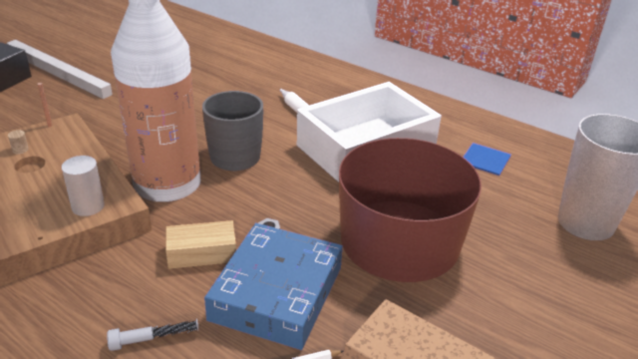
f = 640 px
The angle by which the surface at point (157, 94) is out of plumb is 0 deg.
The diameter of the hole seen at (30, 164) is 1.2 inches.
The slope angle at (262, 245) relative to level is 0 deg.
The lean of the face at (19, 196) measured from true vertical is 90 deg.
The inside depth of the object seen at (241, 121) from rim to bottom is 2.3 inches.
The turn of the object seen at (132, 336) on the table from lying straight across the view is 15 deg.
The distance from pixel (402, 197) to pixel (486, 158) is 5.3 inches.
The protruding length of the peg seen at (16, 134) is 0.7 inches.
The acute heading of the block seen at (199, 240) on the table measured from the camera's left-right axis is 11 deg.
